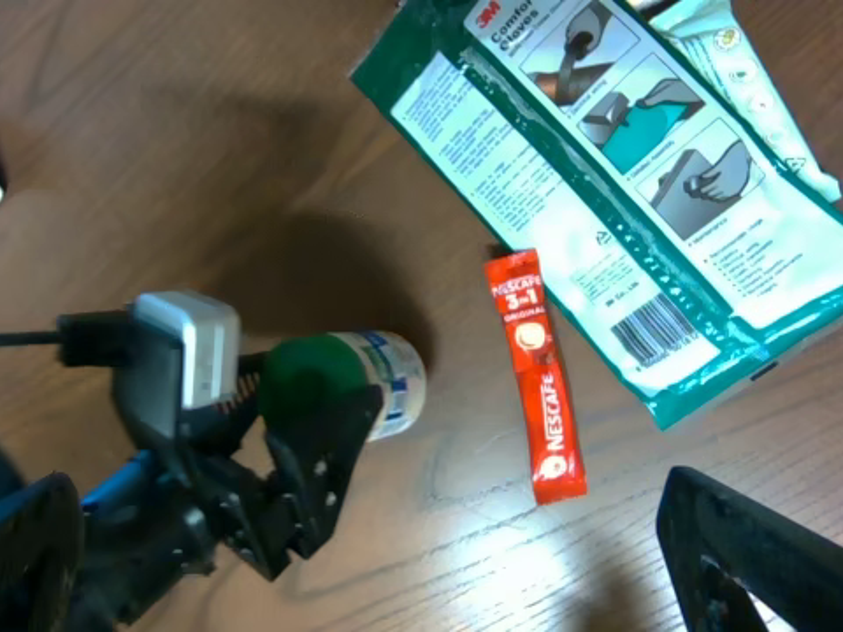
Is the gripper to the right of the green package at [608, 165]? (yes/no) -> no
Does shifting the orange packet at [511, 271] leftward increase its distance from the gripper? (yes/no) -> no
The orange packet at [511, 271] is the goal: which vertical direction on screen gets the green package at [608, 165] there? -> down
